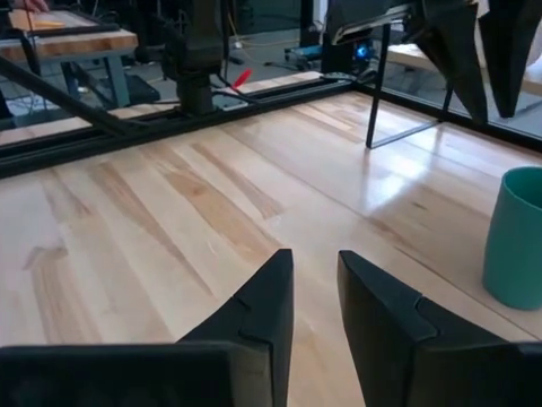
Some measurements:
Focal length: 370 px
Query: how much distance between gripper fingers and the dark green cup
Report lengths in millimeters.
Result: 226 millimetres.
